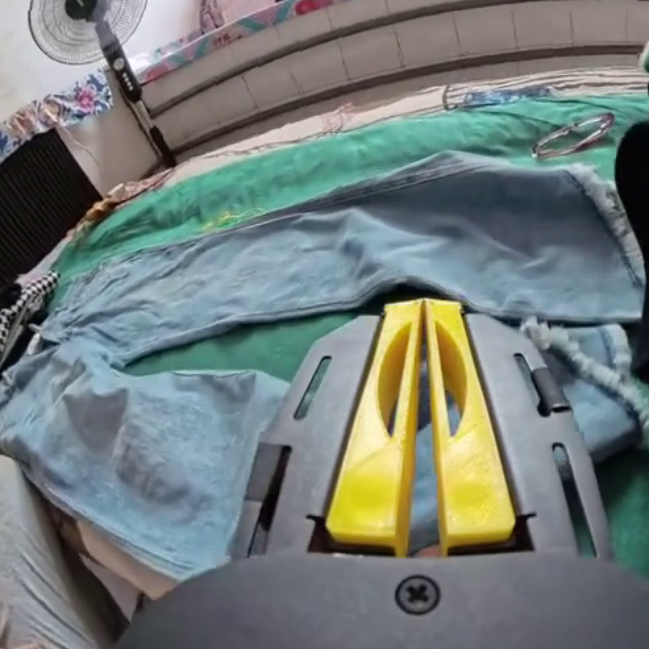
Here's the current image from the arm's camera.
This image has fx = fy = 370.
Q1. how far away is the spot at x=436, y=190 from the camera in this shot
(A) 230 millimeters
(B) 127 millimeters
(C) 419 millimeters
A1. C

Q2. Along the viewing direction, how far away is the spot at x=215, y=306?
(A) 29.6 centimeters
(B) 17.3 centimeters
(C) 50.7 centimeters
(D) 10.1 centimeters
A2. C

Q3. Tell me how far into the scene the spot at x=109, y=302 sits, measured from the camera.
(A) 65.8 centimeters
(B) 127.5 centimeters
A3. A

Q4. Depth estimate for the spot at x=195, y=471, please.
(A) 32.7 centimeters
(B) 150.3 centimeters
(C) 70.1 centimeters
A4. A

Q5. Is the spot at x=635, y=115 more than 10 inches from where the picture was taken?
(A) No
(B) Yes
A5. B

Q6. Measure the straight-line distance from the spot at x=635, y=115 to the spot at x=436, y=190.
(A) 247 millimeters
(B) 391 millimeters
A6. B

